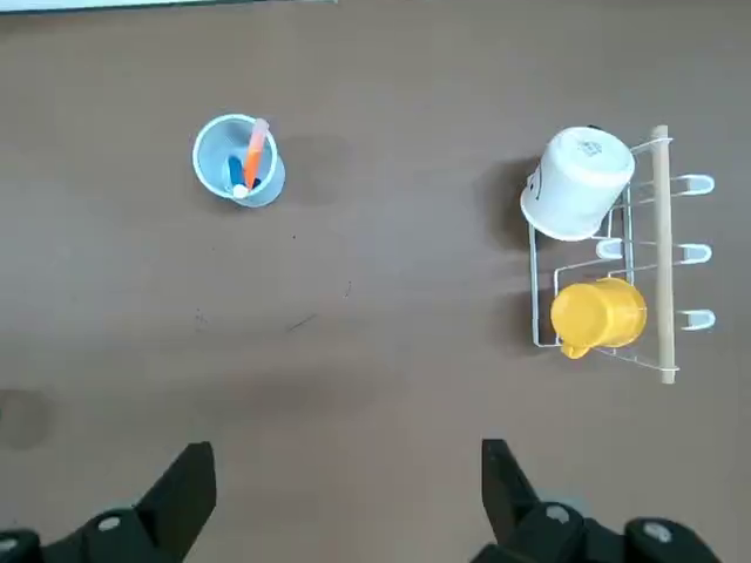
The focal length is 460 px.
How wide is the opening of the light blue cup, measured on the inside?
0.081 m

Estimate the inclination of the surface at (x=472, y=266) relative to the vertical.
90 deg

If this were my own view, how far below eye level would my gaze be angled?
87 deg

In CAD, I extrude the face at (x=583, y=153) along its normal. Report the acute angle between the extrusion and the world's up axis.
33 deg

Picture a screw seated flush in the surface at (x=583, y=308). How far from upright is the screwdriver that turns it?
50 deg

